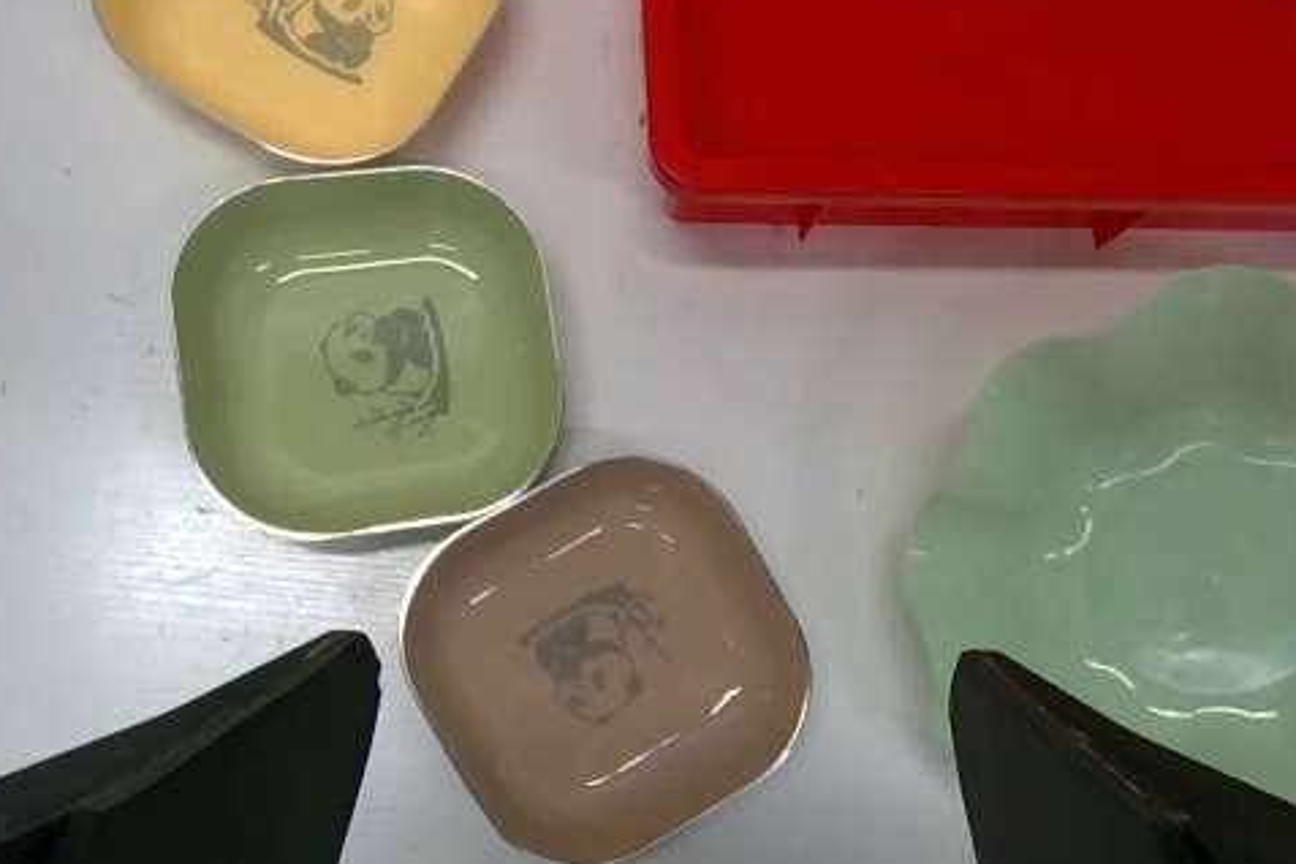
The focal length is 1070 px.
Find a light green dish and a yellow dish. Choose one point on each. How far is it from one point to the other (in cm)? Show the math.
Light green dish: pixel (365, 340), depth ≈ 44.3 cm
Yellow dish: pixel (311, 9), depth ≈ 45.3 cm
Gap across the image ≈ 14.7 cm
Depth gap = 45.3 - 44.3 = 1.0 cm
Total distance = √(gap across the image² + depth gap²) = √(14.7² + 1.0²) = 14.7 cm
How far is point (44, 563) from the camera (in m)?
0.41
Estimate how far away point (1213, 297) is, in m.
0.40
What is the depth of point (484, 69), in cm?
46.4
